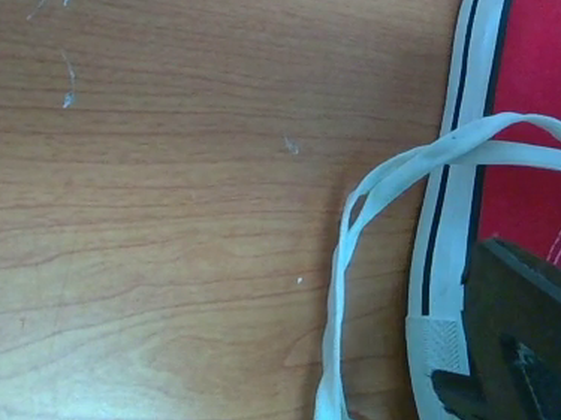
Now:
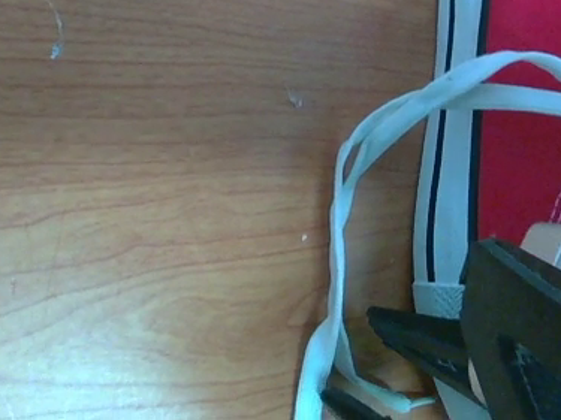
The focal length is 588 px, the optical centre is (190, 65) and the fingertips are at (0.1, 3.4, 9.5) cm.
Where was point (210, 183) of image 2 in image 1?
[210, 226]
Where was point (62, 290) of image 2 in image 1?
[67, 327]
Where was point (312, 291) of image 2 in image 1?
[307, 332]
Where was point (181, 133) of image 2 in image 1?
[184, 178]
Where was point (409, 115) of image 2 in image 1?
[414, 170]
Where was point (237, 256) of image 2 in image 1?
[234, 297]
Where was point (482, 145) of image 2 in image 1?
[483, 196]
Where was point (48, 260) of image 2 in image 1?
[56, 298]
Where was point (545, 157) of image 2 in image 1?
[542, 208]
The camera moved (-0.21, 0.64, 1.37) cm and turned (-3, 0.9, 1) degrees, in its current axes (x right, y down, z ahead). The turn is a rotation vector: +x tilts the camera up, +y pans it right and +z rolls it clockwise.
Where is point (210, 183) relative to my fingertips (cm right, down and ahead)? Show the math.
Match in image 1: (210, 226)
Lens distortion: small
With the camera's turn undone = (210, 226) rotated by (3, -0.9, -1) degrees = (203, 193)
Shift in y = 193 - 183 = 10 px
Pixels from centre = 193 - 65 = 128 px
Depth = (focal length * move down - pixels from centre * move ahead) / shift = (588 * 0.64 - 128 * 1.37) / 10 = (376.32 - 175.36) / 10 = 200.96 / 10 = 20.1 cm
Right of the camera = (x - centre x) * depth / focal length = (210 - 190) * 20.1 / 588 = 0.7 cm
Down from the camera = (y - centre y) * depth / focal length = (183 - 65) * 20.1 / 588 = 4.0 cm
Offset = (right, down, depth) - fingertips = (0.7, 4.0, 20.1) - (0.1, 3.4, 9.5) = (0.6, 0.6, 10.6) cm
Would closing now pinch that exact spot? no
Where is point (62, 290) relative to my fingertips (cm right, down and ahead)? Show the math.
Match in image 1: (67, 327)
Lens distortion: small
With the camera's turn undone = (67, 327) rotated by (3, -0.9, -1) degrees = (64, 294)
Shift in y = 294 - 290 = 4 px, too small to triangulate
Depth: about 17.1 cm
Right of the camera = (x - centre x) * depth / focal length = (62 - 190) * 17.1 / 588 = -3.7 cm
Down from the camera = (y - centre y) * depth / focal length = (290 - 65) * 17.1 / 588 = 6.5 cm
Offset = (right, down, depth) - fingertips = (-3.7, 6.5, 17.1) - (0.1, 3.4, 9.5) = (-3.8, 3.1, 7.6) cm
Would closing now pinch that exact spot? no
